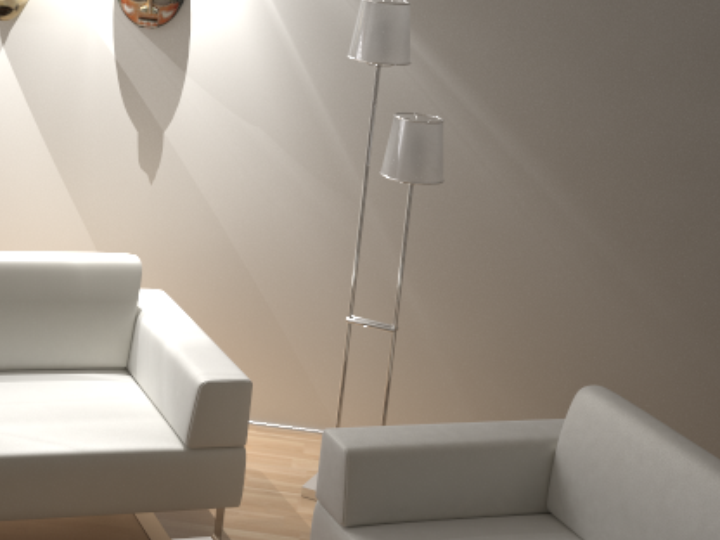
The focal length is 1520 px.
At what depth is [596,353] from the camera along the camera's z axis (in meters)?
5.70

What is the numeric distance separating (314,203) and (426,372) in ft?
2.45

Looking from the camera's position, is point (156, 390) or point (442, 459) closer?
point (442, 459)

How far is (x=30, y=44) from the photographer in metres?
5.42

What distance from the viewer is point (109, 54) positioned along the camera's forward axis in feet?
17.8

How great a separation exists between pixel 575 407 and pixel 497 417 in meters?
1.44

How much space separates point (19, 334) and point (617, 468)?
6.19ft

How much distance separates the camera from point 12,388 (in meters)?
4.69

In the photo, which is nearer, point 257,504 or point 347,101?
point 257,504

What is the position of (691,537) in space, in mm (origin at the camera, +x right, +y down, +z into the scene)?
(779, 616, 3845)

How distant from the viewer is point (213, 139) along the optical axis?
551cm

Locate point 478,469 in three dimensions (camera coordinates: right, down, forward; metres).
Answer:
(0.31, 0.52, 4.27)

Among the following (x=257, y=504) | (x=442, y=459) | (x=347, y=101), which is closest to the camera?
(x=442, y=459)

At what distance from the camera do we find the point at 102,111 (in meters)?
5.49

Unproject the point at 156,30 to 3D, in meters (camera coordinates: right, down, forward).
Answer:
(-0.73, -0.86, 5.40)

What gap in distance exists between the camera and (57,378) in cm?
483

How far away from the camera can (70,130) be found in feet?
18.1

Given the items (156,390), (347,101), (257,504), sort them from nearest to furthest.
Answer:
(156,390) < (257,504) < (347,101)

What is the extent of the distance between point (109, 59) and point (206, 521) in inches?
65.4

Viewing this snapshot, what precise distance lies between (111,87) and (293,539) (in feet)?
5.63

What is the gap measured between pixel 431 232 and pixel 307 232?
451 mm

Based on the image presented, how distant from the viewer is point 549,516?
4.36m
